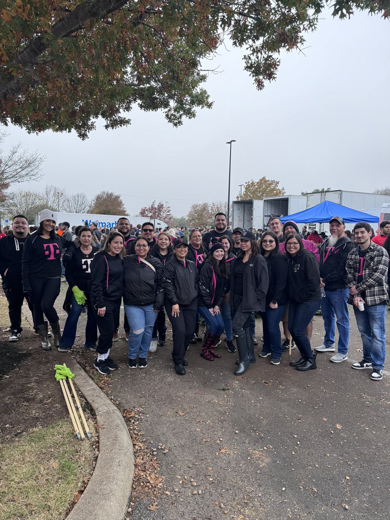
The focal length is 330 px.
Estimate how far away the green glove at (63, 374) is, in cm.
379.5
